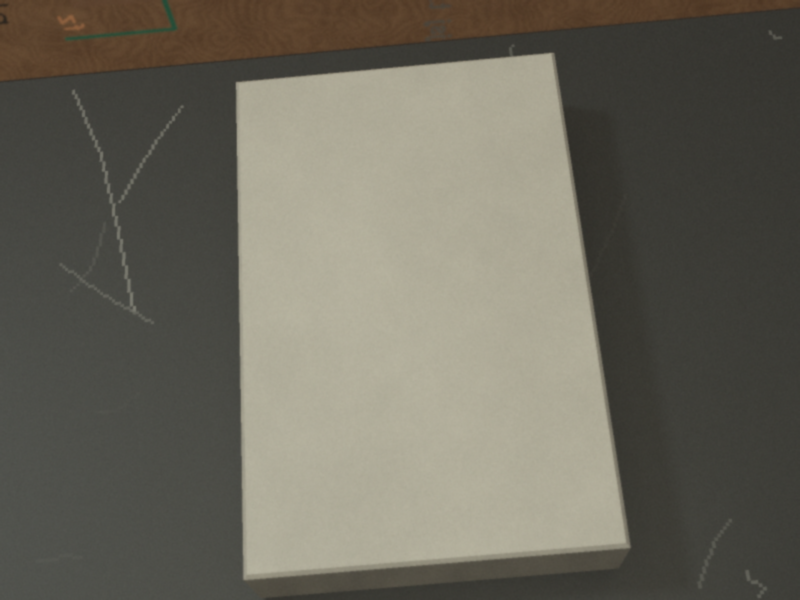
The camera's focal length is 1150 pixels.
real distance pixel 721,452 to the box located at 417,333 - 70 mm
depth reading for the box located at 417,333 - 236 mm
nearer of pixel 306,567 and pixel 501,27 - pixel 306,567
estimated depth of pixel 189,309 - 265 mm
depth of pixel 500,203 - 248 mm
pixel 721,452 camera depth - 244 mm
